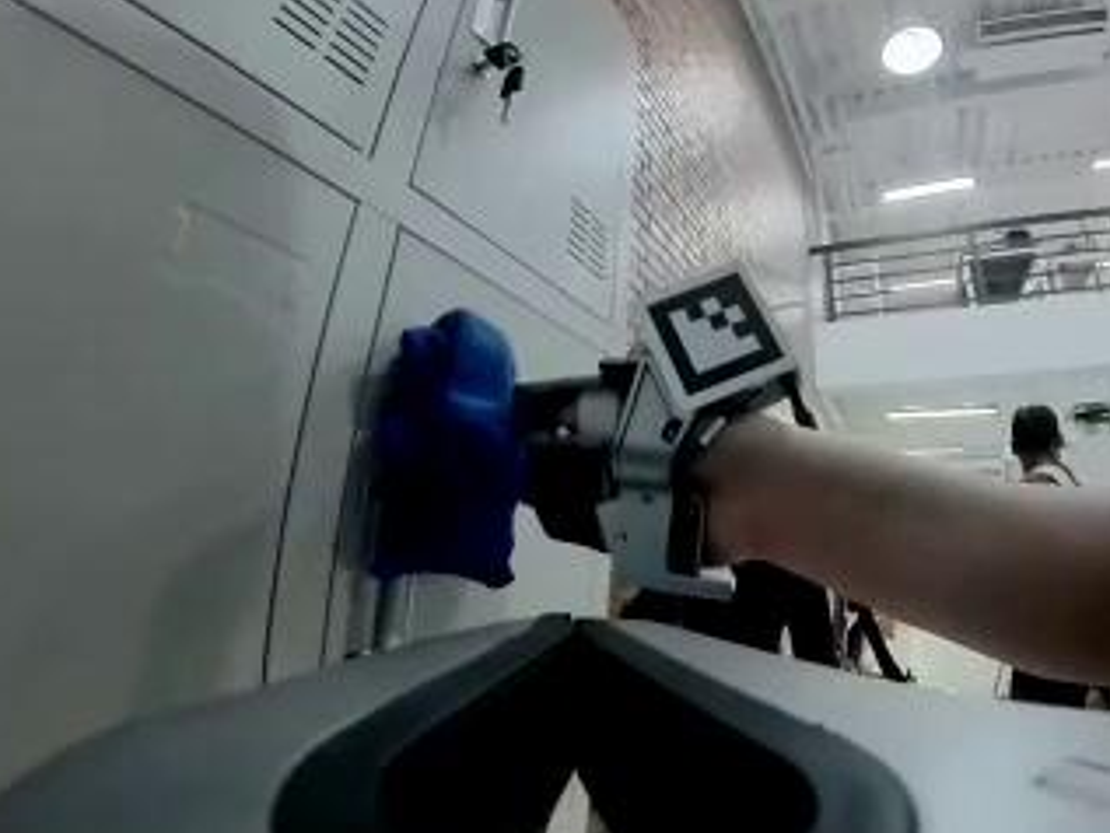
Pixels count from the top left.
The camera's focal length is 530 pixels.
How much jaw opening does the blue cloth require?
7.7 centimetres
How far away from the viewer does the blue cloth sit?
25.5 centimetres
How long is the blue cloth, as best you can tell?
13.7 centimetres
